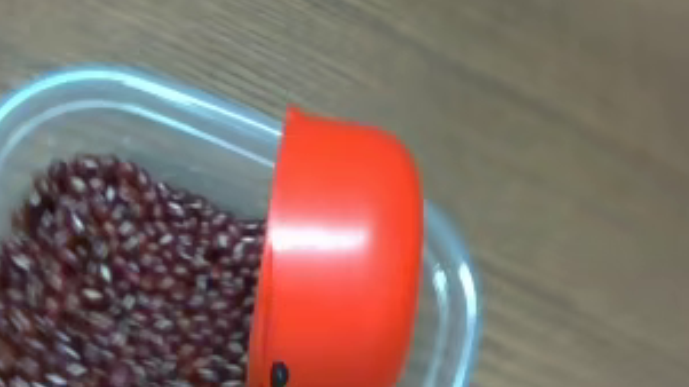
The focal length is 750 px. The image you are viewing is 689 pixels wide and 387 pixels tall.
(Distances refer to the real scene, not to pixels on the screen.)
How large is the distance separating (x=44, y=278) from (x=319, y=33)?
16.5cm

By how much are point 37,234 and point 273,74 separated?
128mm

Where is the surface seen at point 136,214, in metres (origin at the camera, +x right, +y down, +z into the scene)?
(-0.070, 0.007, 0.243)

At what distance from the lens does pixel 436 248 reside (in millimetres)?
234

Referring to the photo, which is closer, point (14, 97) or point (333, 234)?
point (333, 234)

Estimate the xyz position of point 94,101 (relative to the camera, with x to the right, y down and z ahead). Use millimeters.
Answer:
(-75, -28, 219)

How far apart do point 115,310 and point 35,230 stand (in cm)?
3.6

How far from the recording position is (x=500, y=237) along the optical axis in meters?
0.32

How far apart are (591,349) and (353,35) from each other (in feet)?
0.55

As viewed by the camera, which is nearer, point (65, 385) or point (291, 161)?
point (291, 161)

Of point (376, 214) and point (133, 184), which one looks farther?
point (133, 184)

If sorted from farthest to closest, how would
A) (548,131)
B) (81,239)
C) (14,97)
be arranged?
(548,131) > (81,239) > (14,97)

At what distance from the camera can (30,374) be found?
21.9 centimetres

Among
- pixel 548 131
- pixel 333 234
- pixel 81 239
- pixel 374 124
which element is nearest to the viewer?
pixel 333 234

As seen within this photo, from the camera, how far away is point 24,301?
0.733 feet

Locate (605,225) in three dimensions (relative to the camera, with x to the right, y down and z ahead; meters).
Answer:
(0.115, 0.014, 0.340)

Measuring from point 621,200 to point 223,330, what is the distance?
199 mm

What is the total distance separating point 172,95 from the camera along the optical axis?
0.722ft

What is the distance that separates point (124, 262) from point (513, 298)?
162mm

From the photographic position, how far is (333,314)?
0.13 metres

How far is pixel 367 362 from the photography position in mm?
132

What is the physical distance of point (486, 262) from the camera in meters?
0.32

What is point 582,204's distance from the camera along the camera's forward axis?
34.0 cm
